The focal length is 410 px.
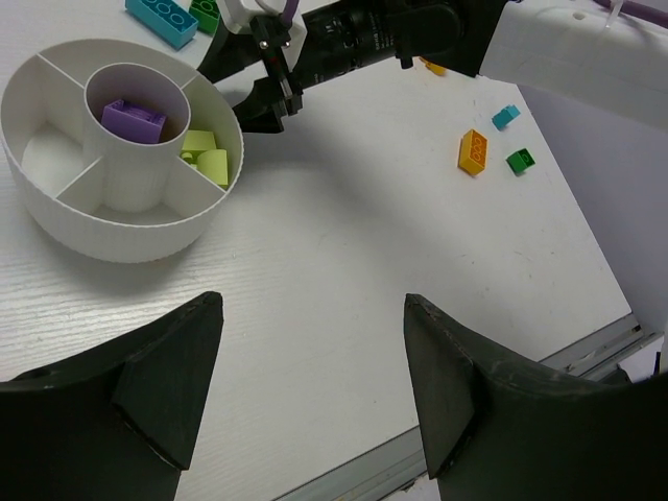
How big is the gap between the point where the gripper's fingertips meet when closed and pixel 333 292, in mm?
265

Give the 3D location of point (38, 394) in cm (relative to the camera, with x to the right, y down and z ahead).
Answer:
(-4.0, 1.9, 5.6)

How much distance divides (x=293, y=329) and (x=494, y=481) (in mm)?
313

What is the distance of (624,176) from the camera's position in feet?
2.32

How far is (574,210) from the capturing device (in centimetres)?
71.3

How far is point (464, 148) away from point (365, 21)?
328 mm

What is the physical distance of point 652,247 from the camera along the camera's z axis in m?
0.69

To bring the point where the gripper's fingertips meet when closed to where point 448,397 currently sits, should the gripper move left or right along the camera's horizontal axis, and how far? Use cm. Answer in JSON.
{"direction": "right", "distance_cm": 3.3}

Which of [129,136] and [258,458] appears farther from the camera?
[258,458]

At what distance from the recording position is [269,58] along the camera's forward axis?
30.2 cm

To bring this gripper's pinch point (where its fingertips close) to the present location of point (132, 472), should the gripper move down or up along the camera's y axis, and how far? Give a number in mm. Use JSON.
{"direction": "down", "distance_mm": 27}

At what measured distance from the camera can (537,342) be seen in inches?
21.05

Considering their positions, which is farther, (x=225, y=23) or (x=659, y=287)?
(x=659, y=287)

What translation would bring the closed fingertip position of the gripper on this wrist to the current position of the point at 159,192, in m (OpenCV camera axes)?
(-0.122, -0.064, 0.162)

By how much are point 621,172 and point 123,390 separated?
861 millimetres

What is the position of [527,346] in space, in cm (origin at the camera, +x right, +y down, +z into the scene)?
(25.9, 11.8, 52.4)

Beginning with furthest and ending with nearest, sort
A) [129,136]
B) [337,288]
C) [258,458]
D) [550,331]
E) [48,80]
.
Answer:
[550,331], [337,288], [258,458], [48,80], [129,136]

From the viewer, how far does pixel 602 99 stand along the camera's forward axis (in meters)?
0.29

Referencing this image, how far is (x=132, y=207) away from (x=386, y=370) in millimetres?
277

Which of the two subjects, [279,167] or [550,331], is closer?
[279,167]

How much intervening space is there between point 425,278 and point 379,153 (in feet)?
0.55

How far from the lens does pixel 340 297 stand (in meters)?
0.41

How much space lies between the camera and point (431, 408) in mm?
109

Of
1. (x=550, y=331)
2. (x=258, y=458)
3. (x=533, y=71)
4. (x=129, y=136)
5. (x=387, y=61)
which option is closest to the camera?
(x=129, y=136)

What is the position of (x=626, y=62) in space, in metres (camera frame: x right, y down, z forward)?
(0.198, -0.127, 0.267)

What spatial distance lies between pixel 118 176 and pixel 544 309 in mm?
549

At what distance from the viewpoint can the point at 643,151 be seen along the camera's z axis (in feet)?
2.24
